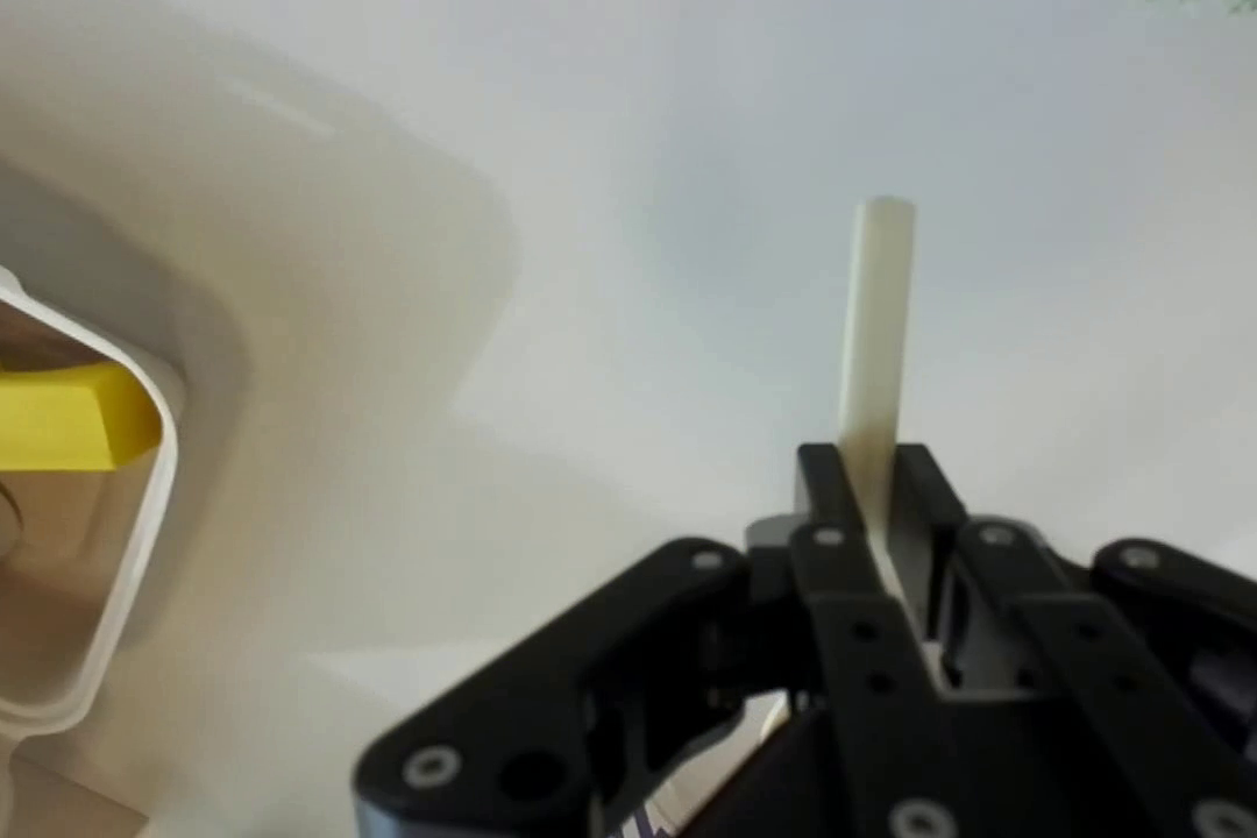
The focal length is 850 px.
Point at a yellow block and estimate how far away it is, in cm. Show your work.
Position in the image: (64, 420)
Edges: (57, 370), (57, 470)
Apparent span = 470 - 370 = 100 px
Real span ≈ 3.2 cm
Depth = focal length * real span / apparent span = 850 * 3.2 / 100 = 27.2 cm
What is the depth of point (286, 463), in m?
0.303
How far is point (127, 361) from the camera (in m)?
0.242
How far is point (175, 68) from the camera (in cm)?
26.0
